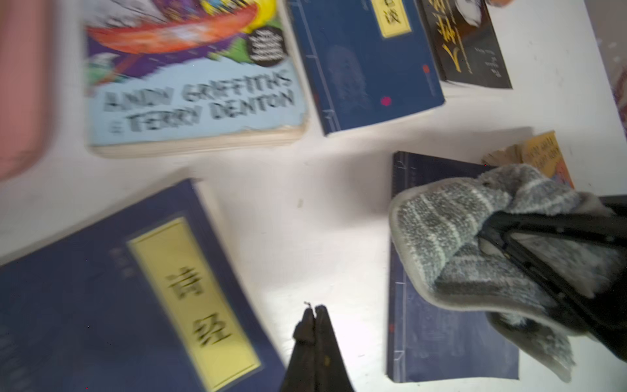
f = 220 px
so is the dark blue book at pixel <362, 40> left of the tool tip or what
no
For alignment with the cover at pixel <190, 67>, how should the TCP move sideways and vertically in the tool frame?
left 9.0 centimetres and up 9.3 centimetres
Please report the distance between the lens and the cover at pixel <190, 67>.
approximately 16.2 centimetres
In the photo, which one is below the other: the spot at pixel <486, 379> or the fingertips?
the spot at pixel <486, 379>
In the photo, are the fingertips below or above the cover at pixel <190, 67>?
below
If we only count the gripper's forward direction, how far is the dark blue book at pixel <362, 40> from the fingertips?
approximately 19.6 centimetres
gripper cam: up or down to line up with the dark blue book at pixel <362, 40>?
up
